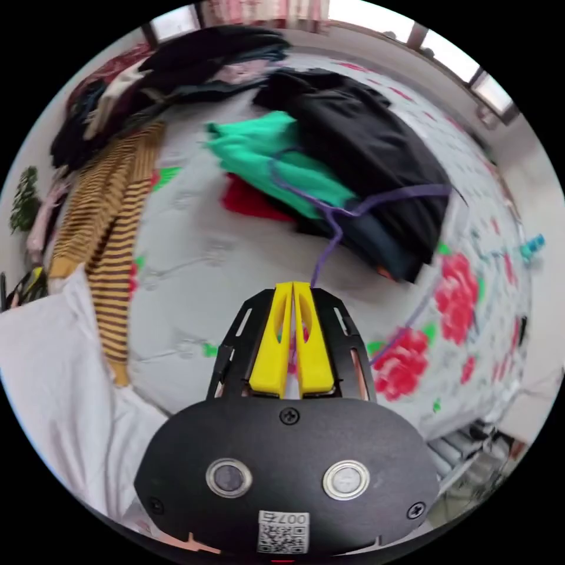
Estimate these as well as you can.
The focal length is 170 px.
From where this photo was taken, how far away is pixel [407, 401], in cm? about 16.7 cm
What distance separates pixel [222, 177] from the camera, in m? about 0.191 m
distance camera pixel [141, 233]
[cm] about 18.3 cm
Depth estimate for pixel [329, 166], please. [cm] about 12.1 cm
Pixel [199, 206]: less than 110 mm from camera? no
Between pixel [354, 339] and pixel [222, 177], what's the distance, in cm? about 24.2 cm
